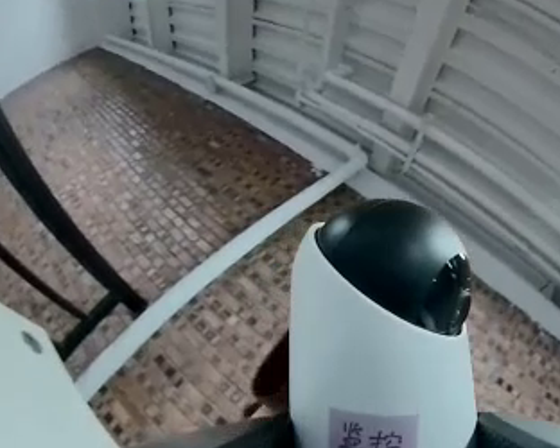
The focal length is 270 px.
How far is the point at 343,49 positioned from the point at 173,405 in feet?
8.12

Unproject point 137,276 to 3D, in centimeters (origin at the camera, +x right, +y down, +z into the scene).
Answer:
(-78.4, 25.3, 151.4)

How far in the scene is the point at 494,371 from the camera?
981mm

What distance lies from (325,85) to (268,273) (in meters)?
1.52

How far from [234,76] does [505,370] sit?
3.42 m

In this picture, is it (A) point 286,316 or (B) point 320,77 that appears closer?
(A) point 286,316

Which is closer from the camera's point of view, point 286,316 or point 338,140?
point 286,316

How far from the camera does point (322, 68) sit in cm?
190.7

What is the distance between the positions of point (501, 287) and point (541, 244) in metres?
0.39

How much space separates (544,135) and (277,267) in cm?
179.4

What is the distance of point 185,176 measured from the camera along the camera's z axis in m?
2.01

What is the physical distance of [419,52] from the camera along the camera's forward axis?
133.3cm

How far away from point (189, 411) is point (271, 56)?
2882 millimetres

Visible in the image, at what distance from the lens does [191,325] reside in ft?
4.31

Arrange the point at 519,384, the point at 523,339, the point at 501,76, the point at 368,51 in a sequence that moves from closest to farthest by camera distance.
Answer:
the point at 519,384 < the point at 523,339 < the point at 501,76 < the point at 368,51

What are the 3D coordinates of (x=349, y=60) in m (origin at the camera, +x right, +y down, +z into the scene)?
(0.443, -1.301, 2.032)

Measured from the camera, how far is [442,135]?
1.37 meters

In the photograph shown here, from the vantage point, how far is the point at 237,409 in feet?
3.43

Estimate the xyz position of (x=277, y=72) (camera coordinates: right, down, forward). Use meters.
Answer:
(-0.099, -1.479, 2.710)

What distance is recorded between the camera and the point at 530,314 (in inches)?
45.47

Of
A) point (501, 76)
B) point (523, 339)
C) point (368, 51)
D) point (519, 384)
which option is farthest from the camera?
point (368, 51)

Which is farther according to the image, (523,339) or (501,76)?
(501,76)

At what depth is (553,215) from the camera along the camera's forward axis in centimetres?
99.3
